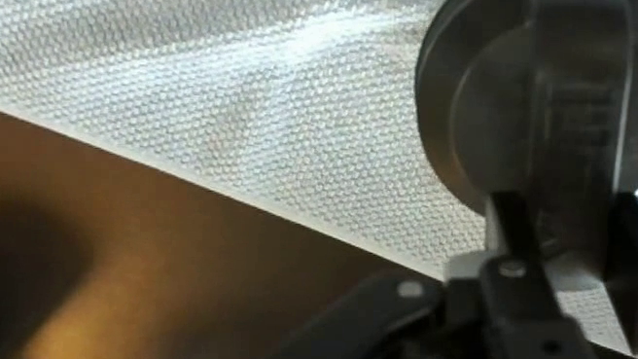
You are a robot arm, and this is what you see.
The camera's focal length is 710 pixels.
the black lid located at (557, 81) compared to the point at (128, 57), nearer: black lid located at (557, 81)
the point at (543, 215) compared to the point at (41, 213), nearer: point at (543, 215)
the point at (542, 179) compared to the point at (304, 5), nearer: point at (542, 179)
the point at (497, 101) compared to the point at (325, 267), nearer: point at (497, 101)
measured distance the black lid located at (557, 81) to the point at (128, 57) (inches): 9.8
